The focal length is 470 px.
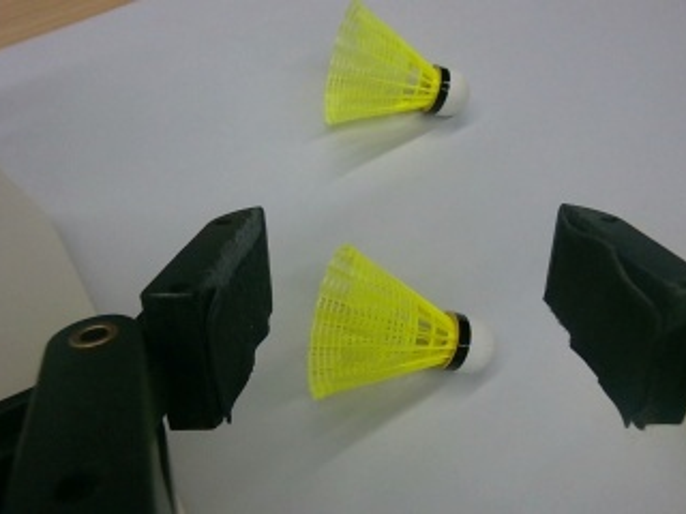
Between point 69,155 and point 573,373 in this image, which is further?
point 69,155

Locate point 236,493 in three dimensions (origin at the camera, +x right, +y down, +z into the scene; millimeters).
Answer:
(-44, 99, 198)

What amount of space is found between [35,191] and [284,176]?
0.128 m

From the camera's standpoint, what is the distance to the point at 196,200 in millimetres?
255

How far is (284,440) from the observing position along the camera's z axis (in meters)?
0.207

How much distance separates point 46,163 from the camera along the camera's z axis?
262 millimetres

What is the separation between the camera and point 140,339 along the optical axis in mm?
73

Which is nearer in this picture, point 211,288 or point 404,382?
point 211,288

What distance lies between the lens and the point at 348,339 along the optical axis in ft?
0.685

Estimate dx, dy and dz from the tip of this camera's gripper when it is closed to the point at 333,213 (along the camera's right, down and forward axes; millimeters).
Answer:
(-18, -19, 146)

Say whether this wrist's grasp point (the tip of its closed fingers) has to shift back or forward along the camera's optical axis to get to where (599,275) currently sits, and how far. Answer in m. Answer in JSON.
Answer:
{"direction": "back", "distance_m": 0.023}

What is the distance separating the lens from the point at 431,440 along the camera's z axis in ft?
0.680

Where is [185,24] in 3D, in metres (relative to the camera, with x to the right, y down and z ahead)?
(-0.100, -0.149, 0.306)

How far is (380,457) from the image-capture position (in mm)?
204

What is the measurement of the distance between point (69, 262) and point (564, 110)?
0.963 ft

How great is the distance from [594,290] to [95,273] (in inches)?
8.95

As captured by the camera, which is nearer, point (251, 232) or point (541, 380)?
point (251, 232)

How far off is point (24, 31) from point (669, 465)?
1.488 ft

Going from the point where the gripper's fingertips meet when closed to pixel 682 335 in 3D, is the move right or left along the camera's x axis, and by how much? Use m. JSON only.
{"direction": "right", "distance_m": 0.040}

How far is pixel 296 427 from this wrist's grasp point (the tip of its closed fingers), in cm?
13.4

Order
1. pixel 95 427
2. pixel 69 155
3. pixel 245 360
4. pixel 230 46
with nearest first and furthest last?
pixel 95 427
pixel 245 360
pixel 69 155
pixel 230 46

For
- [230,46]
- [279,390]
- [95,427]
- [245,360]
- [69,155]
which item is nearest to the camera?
[95,427]

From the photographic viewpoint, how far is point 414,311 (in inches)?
7.79

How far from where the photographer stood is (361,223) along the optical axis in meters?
0.251

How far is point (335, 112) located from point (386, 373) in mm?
156

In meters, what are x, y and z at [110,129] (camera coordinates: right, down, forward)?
(-0.130, -0.072, 0.272)

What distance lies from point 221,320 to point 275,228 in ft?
0.564
